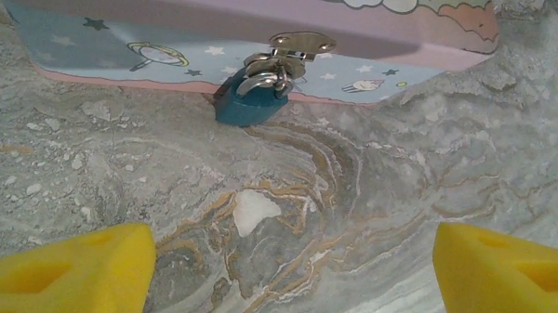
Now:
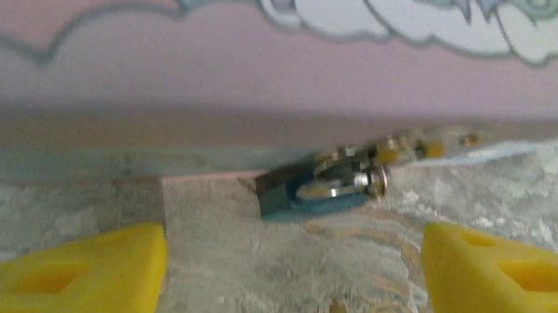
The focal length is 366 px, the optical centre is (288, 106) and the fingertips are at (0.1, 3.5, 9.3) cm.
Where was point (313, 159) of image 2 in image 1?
[245, 64]
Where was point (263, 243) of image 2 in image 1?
[217, 137]
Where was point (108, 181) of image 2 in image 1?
[116, 85]
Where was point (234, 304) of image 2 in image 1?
[195, 171]
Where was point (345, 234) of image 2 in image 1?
[273, 139]
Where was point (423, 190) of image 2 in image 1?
[332, 119]
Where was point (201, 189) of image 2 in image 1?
[177, 98]
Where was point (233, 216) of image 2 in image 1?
[198, 117]
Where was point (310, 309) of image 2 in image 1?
[245, 181]
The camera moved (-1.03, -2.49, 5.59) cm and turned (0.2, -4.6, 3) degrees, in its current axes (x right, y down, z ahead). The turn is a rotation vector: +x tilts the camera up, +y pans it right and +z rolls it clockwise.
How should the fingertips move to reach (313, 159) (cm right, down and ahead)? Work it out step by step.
In image 1: (245, 64)
Lens distortion: small
Corrected for the turn = (245, 64) rotated by (-0.2, 4.6, -3) degrees = (272, 67)
Parallax in y = 67 - 159 = -92 px
Pixels from centre = 67 - 106 = -39 px
Depth = (focal length * move down - pixels from centre * move ahead) / parallax = (366 * (-2.49) - (-39) * 5.59) / (-92) = (-911.34 - (-218.01)) / (-92) = -693.33 / (-92) = 7.5 cm
Right of the camera = (x - centre x) * depth / focal length = (313 - 288) * 7.5 / 366 = 0.5 cm
Down from the camera = (y - centre y) * depth / focal length = (159 - 106) * 7.5 / 366 = 1.1 cm
Offset = (right, down, depth) - fingertips = (0.5, 1.1, 7.5) - (0.1, 3.5, 9.3) = (0.4, -2.4, -1.8) cm
If I closed now, would that point be between the fingertips? no
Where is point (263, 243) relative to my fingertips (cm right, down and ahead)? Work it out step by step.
In image 1: (217, 137)
Lens distortion: small
Corrected for the turn = (217, 137) rotated by (-0.2, 4.6, -3) degrees = (249, 141)
Parallax in y = 141 - 243 = -102 px
Pixels from centre = 141 - 106 = 35 px
Depth = (focal length * move down - pixels from centre * move ahead) / parallax = (366 * (-2.49) - 35 * 5.59) / (-102) = (-911.34 - 195.65) / (-102) = -1106.99 / (-102) = 10.9 cm
Right of the camera = (x - centre x) * depth / focal length = (263 - 288) * 10.9 / 366 = -0.7 cm
Down from the camera = (y - centre y) * depth / focal length = (243 - 106) * 10.9 / 366 = 4.1 cm
Offset = (right, down, depth) - fingertips = (-0.7, 4.1, 10.9) - (0.1, 3.5, 9.3) = (-0.8, 0.6, 1.6) cm
If I closed now, would that point be between the fingertips? maybe
